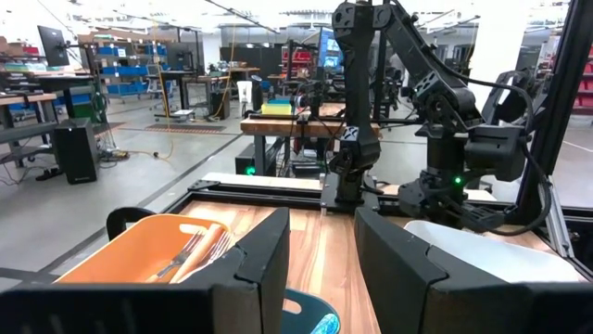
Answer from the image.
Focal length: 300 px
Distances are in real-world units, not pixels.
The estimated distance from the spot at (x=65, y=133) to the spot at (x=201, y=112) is ten feet.
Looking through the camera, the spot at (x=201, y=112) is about nineteen feet away.
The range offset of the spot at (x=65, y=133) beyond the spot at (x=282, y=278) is nine feet.
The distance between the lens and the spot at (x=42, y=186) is nine feet.
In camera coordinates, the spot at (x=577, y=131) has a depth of fifteen feet.
